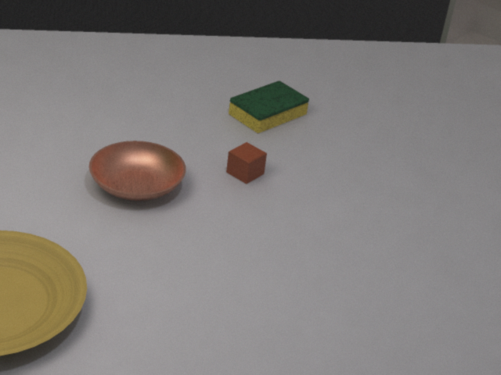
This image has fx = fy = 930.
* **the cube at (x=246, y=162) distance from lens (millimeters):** 1098
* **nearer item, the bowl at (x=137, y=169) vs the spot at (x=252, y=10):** bowl at (x=137, y=169)
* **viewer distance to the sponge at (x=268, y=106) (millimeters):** 1221
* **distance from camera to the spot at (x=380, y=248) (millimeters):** 1039
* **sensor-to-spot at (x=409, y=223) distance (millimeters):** 1084
